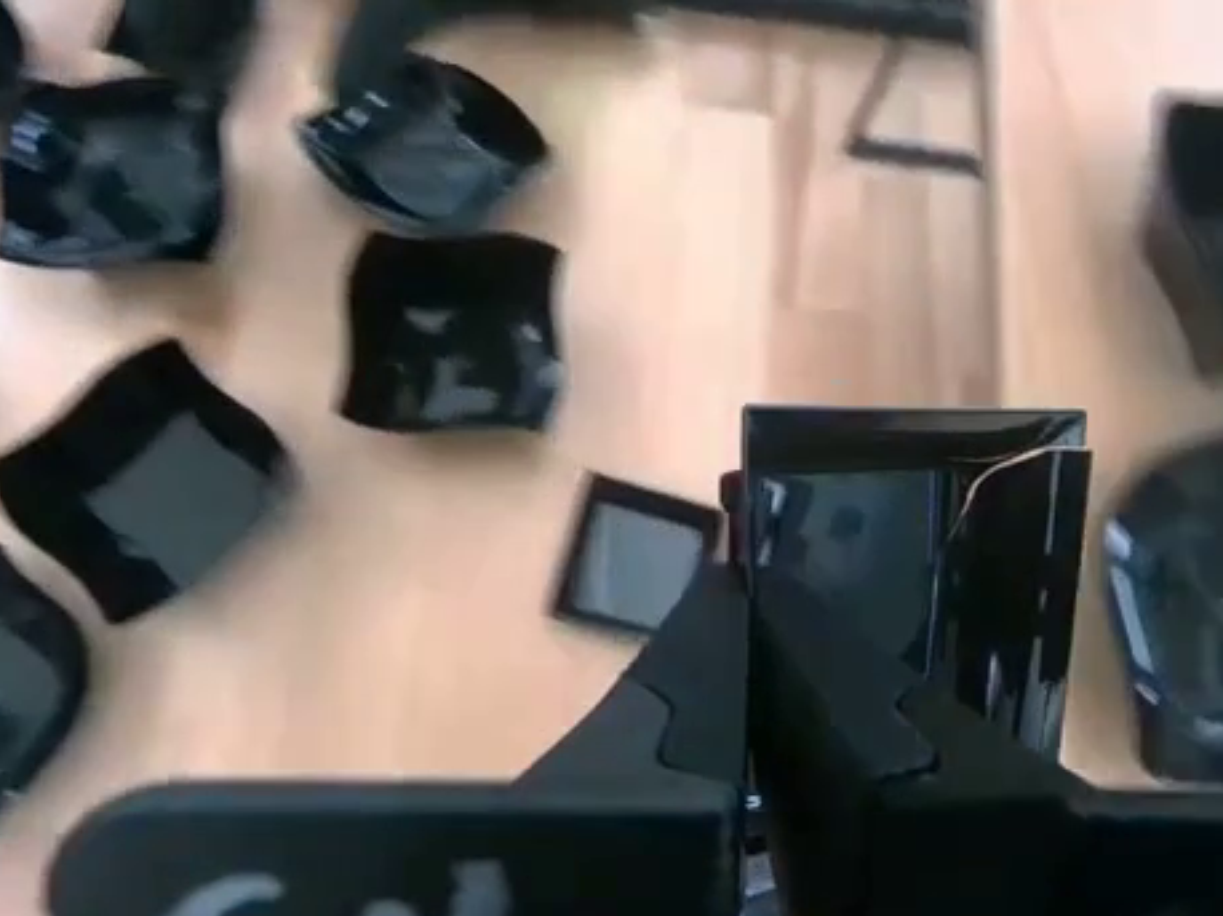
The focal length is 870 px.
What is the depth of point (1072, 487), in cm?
11.4
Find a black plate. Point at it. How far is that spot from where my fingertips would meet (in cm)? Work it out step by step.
Where the fingertips would meet: pixel (742, 629), depth ≈ 10.9 cm
Black plate: pixel (153, 476), depth ≈ 35.8 cm
Ahead = object depth − fingertip depth = 35.8 − 10.9 = 24.9 cm
Right of the fingertips ≈ -22.0 cm
Down from the fingertips ≈ -2.1 cm
Straight-line distance = √(ahead² + right² + down²) = √(24.9² + (-22.0)² + (-2.1)²) = 33.3 cm
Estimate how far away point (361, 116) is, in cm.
38.9
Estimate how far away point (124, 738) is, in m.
0.331
